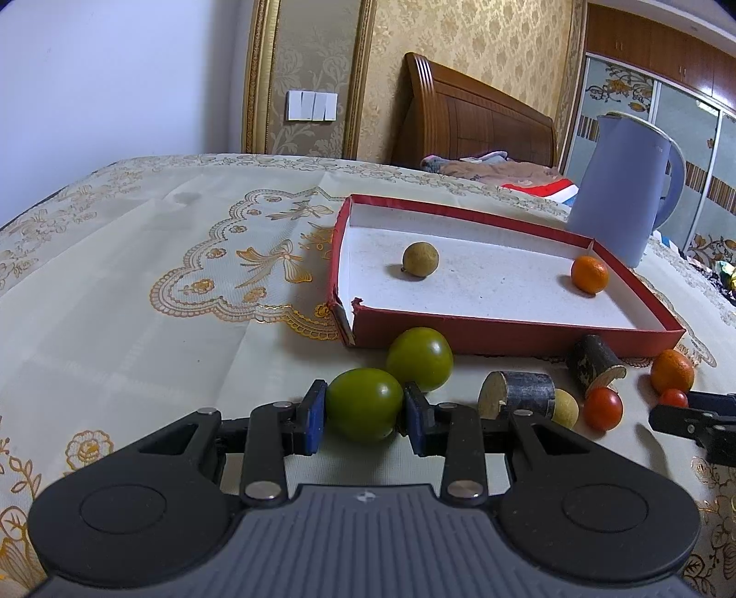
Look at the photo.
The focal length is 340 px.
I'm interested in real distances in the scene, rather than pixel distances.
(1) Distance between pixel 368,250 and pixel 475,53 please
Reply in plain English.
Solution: Just about 161.0 centimeters.
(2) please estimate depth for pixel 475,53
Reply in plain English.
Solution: Estimated at 127.5 centimeters.
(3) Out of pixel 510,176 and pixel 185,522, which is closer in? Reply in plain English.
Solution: Pixel 185,522 is nearer the lens.
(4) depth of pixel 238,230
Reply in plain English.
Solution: 31.8 centimeters or so.
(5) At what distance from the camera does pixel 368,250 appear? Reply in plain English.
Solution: I'd say 30.8 centimeters.
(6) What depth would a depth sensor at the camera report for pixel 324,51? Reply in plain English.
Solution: Depth: 79.7 centimeters.
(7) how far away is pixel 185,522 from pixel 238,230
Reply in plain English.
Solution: It's about 30.8 centimeters.
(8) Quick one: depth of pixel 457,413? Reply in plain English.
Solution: Around 9.7 centimeters.
